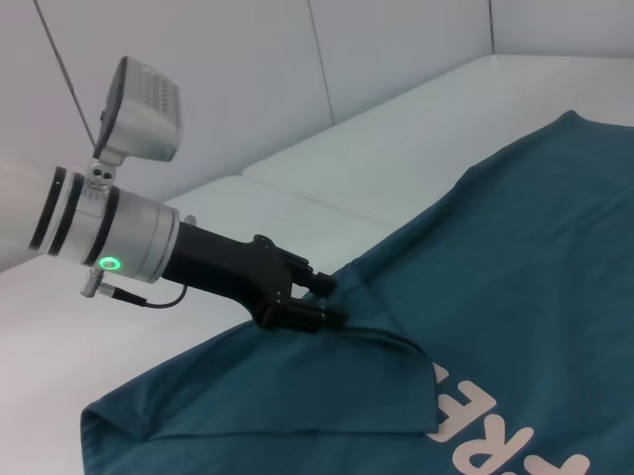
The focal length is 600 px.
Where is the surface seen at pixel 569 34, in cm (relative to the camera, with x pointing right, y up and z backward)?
(42.3, 35.3, -104.1)

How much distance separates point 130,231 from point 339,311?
17.8cm

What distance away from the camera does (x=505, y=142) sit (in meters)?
0.782

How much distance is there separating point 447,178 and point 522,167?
87mm

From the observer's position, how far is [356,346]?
0.477m

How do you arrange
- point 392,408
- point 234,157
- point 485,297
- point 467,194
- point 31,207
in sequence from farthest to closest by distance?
point 234,157 > point 467,194 > point 485,297 > point 392,408 > point 31,207

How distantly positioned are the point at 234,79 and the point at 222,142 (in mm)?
97

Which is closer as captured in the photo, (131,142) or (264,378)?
(131,142)

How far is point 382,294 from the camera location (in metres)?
0.534

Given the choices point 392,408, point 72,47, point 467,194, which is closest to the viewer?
point 392,408

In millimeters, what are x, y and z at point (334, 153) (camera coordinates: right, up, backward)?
(17, 128, -897)

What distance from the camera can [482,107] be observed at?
92.7cm

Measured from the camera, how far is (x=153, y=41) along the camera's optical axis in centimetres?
82.6

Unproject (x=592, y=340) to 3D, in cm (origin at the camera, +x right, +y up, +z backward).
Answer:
(19.0, -7.2, -42.7)

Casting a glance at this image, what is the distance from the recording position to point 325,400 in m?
0.433

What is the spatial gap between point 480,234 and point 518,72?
0.566 meters

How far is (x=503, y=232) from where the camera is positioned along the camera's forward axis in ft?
1.920

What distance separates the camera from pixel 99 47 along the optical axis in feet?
2.594

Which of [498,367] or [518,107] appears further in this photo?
[518,107]

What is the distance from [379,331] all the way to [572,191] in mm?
282

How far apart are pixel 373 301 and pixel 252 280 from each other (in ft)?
0.479

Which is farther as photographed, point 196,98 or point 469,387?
point 196,98

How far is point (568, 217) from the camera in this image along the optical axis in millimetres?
583
